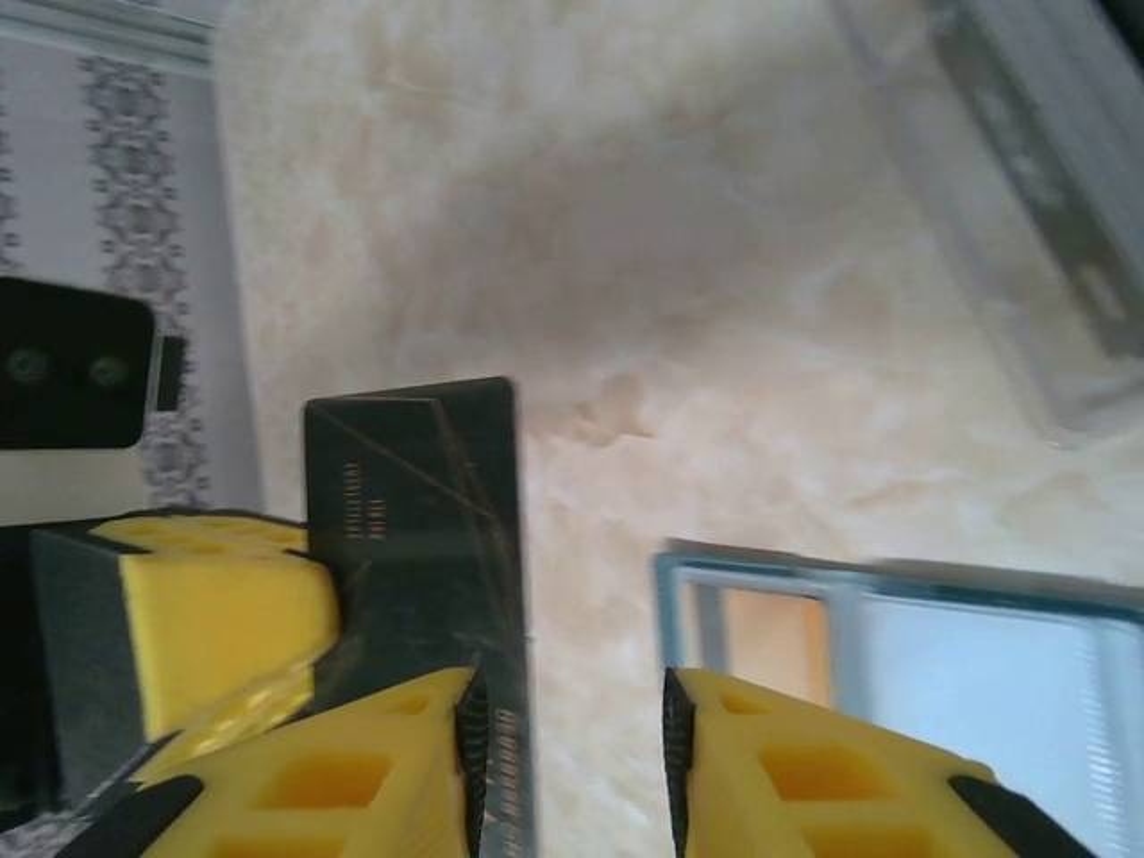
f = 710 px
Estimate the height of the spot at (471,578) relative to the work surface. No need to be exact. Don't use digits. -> thirteen centimetres
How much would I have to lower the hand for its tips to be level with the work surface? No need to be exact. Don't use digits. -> thirteen centimetres
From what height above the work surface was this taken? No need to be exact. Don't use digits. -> nineteen centimetres
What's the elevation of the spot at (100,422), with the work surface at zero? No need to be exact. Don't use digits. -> seventeen centimetres
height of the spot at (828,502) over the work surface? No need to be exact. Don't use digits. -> zero centimetres
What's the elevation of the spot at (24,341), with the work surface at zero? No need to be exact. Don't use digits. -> eighteen centimetres
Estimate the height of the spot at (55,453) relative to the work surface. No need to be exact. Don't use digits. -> eighteen centimetres
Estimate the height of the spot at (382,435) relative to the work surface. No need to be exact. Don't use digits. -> thirteen centimetres
